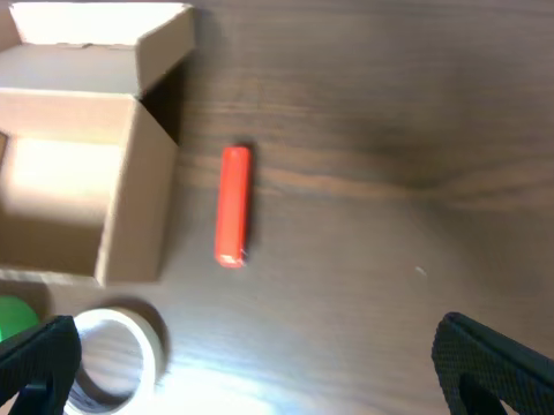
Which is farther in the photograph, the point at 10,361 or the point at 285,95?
the point at 285,95

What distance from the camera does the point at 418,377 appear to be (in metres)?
0.31

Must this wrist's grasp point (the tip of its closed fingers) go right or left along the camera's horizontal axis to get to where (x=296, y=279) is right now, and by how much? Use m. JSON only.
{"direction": "right", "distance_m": 0.022}

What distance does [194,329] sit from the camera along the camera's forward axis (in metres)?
0.32

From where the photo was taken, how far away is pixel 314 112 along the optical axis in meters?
0.35

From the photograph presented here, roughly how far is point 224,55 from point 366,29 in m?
0.14

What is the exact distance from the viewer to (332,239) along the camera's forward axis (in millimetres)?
332

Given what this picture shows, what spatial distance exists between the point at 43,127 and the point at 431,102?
1.177ft

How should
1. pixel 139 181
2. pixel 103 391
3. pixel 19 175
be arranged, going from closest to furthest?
1. pixel 139 181
2. pixel 103 391
3. pixel 19 175

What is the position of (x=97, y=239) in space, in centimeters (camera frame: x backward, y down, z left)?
(-34.2, 3.0, 16.9)

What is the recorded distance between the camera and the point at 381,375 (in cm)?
31.0

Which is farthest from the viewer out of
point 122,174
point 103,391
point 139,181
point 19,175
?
point 19,175

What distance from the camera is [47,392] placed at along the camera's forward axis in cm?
8.1

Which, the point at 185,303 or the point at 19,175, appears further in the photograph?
the point at 19,175

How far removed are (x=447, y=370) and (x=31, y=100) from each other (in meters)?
0.32

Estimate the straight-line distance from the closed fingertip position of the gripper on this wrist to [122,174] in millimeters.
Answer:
189

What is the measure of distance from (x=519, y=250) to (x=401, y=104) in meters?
0.16

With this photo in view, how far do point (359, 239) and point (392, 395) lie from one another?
12.9 centimetres

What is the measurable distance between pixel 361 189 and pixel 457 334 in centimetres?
25.8

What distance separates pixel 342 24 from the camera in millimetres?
371

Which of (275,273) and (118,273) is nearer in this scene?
(118,273)

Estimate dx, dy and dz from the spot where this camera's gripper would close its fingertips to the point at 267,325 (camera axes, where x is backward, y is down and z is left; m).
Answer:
(-0.227, 0.067, 0.003)

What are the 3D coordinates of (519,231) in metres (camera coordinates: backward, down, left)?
(-0.325, 0.020, -0.203)

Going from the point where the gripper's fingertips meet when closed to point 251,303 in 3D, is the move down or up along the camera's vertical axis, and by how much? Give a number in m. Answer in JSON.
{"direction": "down", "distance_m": 0.049}

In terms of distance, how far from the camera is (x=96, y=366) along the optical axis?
322mm

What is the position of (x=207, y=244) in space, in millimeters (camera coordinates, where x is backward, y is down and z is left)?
(-337, 34, 64)

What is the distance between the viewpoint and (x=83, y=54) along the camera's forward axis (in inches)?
13.41
